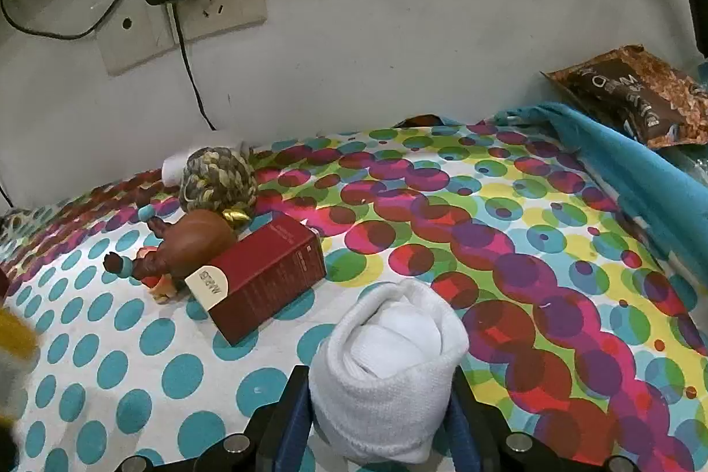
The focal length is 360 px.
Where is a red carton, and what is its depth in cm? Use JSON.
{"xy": [277, 263], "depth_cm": 15.0}
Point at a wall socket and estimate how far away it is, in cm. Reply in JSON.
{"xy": [228, 4], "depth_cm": 19.8}
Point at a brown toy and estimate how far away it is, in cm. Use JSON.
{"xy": [199, 234], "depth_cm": 16.0}
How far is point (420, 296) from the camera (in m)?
0.118
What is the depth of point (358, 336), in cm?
9.6
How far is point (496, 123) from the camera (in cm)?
28.5
